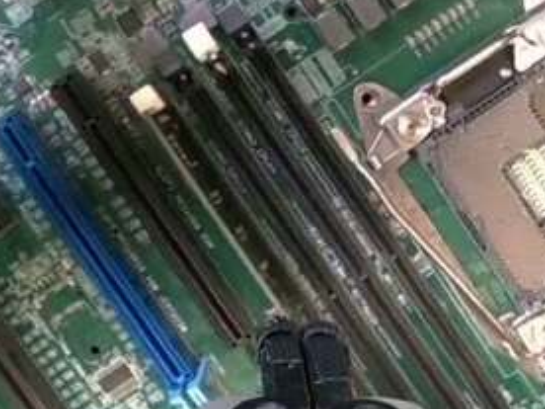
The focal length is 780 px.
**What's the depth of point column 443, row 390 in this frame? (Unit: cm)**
22.9

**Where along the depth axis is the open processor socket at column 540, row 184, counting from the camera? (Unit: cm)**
22.4

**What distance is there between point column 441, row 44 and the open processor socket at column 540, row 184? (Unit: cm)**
4.9

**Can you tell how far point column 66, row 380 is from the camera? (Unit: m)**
0.234

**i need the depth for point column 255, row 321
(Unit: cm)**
23.0

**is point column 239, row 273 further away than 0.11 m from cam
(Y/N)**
Y

